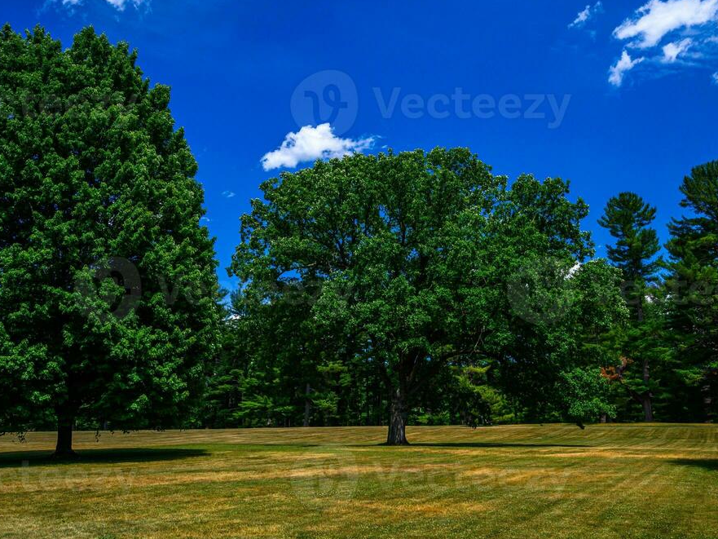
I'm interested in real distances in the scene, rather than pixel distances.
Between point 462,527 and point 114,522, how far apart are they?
18.1ft

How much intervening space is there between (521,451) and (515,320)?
5989mm

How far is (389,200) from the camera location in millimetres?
29680

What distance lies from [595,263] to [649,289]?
30.5m

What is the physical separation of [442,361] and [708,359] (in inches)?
1146

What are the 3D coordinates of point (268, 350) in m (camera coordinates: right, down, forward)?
(-4.55, 4.13, 31.18)

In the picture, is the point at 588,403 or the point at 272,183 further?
the point at 272,183

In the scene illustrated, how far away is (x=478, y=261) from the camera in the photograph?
1071 inches

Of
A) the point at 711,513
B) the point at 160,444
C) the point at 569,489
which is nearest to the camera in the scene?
the point at 711,513

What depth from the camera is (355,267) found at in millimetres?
27343

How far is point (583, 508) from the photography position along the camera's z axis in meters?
10.6

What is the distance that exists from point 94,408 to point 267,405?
1899 inches

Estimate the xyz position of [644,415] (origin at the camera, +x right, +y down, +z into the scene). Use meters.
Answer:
(27.45, 14.05, 57.51)

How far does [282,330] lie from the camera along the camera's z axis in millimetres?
30196

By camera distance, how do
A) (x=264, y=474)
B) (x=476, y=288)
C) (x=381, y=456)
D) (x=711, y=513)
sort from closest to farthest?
(x=711, y=513) → (x=264, y=474) → (x=381, y=456) → (x=476, y=288)

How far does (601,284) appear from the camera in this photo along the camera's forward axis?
28.3 meters

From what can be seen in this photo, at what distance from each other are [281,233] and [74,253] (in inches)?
502

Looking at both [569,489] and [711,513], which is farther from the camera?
[569,489]

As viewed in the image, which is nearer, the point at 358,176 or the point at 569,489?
the point at 569,489

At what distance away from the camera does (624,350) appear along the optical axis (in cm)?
5525

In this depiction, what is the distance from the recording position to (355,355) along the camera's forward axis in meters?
29.5

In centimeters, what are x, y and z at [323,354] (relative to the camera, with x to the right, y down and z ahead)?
(-173, 429, 3080)

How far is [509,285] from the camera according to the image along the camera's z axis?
87.9 ft
